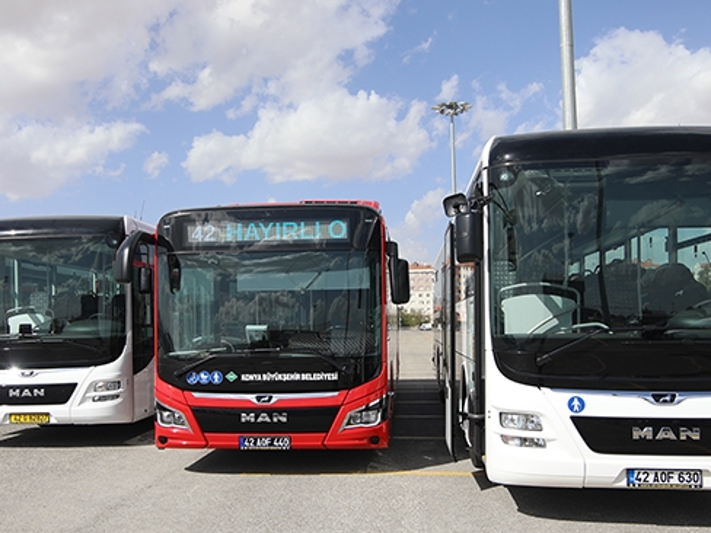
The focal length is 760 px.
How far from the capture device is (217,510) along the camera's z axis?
6.53 meters

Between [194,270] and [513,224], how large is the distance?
3.68 metres

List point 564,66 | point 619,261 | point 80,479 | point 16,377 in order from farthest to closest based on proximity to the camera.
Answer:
point 564,66 → point 16,377 → point 80,479 → point 619,261

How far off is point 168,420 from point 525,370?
156 inches

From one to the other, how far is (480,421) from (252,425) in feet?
7.97

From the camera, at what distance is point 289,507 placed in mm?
6612

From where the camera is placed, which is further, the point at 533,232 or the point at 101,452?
the point at 101,452

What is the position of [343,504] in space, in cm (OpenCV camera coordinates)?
(-11, 210, 672)

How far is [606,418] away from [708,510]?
1.57 metres

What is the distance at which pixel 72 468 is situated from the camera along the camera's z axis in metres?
8.57

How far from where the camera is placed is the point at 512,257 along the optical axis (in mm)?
6156

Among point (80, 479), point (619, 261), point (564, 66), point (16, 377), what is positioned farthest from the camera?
point (564, 66)

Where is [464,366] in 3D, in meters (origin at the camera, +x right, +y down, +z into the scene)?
(1.13, 1.04, 7.97)

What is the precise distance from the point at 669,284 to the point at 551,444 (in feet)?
5.04

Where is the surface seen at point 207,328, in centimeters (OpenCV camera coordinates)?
(-157, 66, 802)

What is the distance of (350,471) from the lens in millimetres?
8219

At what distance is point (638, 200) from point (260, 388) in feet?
13.3

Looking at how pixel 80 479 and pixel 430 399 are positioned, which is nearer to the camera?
pixel 80 479

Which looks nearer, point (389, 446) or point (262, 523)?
point (262, 523)

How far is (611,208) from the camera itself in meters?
6.08

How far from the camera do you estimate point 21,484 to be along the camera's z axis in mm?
7753

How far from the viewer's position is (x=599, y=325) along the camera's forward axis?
5.91 m

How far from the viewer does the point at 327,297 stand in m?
8.04
